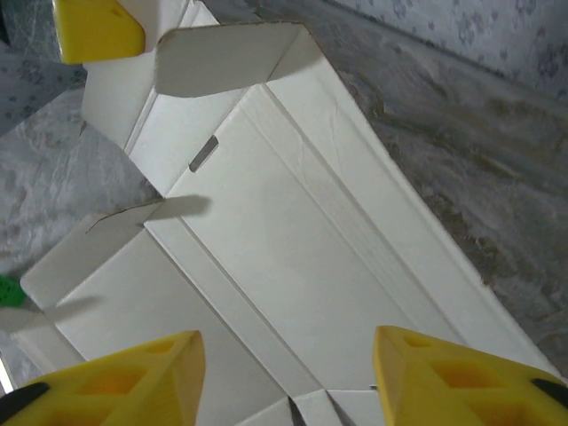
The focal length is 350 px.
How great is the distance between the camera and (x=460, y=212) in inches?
15.87

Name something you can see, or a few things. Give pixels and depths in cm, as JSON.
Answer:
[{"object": "white inner panel", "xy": [293, 231], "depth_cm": 20.7}]

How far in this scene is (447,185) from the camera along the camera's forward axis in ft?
1.381

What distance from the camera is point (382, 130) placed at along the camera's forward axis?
1.556ft

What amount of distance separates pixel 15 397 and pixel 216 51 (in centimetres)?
11.2

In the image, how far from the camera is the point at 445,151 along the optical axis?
443 millimetres

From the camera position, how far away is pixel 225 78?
0.461 feet

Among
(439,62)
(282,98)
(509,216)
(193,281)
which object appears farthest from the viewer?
(439,62)

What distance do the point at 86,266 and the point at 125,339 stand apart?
72 mm

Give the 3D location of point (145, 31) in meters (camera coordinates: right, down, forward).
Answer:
(-0.070, -0.091, 0.172)

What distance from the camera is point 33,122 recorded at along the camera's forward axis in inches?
24.27

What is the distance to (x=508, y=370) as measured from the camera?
0.066 metres

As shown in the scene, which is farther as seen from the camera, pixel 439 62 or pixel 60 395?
pixel 439 62

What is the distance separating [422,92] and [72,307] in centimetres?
49.8

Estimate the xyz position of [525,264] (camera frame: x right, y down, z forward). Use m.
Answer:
(0.256, 0.054, 0.365)

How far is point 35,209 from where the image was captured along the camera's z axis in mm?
523

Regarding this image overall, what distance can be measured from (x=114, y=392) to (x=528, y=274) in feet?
1.345

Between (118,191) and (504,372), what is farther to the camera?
(118,191)
